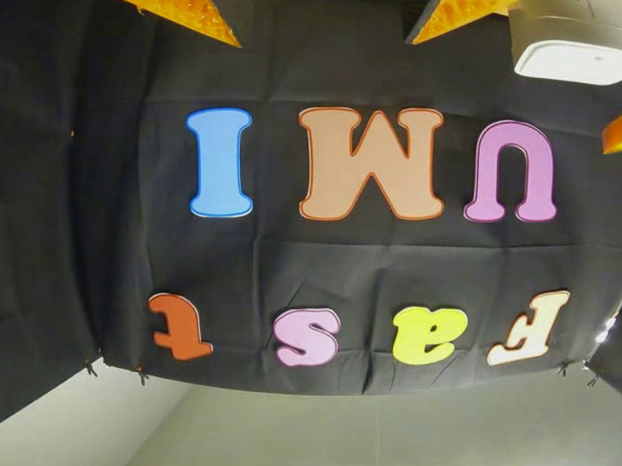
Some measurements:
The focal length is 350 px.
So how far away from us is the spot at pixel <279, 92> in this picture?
28.1 inches.

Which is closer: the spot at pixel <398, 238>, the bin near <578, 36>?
The bin near <578, 36>.

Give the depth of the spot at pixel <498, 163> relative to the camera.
30.2 inches.

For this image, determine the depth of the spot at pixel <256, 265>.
35.0 inches.

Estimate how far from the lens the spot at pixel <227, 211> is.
32.6 inches.

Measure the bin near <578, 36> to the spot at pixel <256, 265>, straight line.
34.0 inches.

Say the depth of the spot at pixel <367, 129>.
29.3 inches.

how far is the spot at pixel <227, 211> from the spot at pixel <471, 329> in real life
32.7 inches.

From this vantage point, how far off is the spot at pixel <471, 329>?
38.9 inches.

